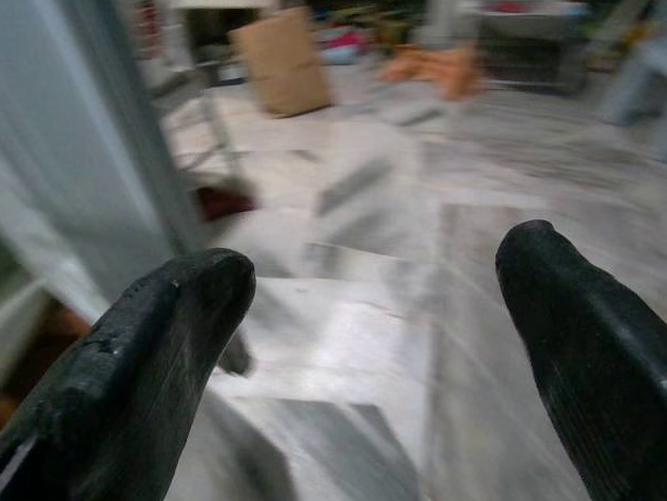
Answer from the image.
1. Depth check: is the spot at pixel (x=159, y=490) in front of the spot at pixel (x=298, y=308) from the camera's point of view? Return a boolean.
true
2. the depth at the spot at pixel (x=240, y=283)? Report lengths in centimeters.
10.4 cm
3. how far apart the spot at pixel (x=198, y=266) and the spot at pixel (x=240, y=283)
Report lengths in centimeters.
2.5 cm
4. Which is the more faraway one, the spot at pixel (x=292, y=282) or the spot at pixel (x=198, y=266)?
the spot at pixel (x=292, y=282)
5. The spot at pixel (x=170, y=372) is less than 2.9 cm from camera, true? Return a boolean.
false
6. What's the depth of the spot at pixel (x=312, y=290) in this frame? Report lengths in centimeters.
107.7 cm
